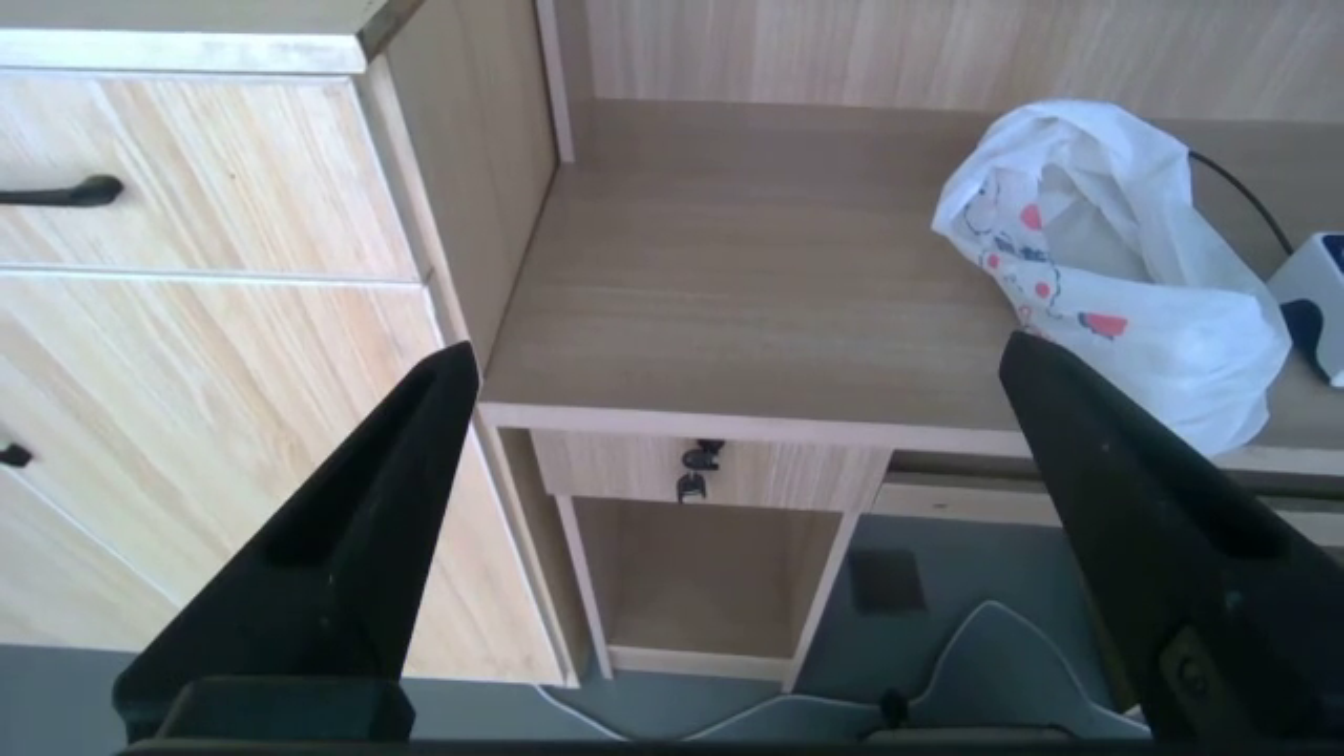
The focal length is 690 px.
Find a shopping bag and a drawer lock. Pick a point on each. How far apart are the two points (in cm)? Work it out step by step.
Shopping bag: at (1111, 250), depth ≈ 59.4 cm
Drawer lock: at (694, 479), depth ≈ 54.2 cm
Offset in the image plane ≈ 41.5 cm
Depth offset = 59.4 - 54.2 = 5.2 cm
Distance = sqrt(offset in the image plane^2 + depth offset^2) = sqrt(41.5^2 + 5.2^2) = 41.8 cm
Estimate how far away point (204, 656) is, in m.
0.07
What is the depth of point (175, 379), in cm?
49.4
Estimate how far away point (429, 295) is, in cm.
42.1
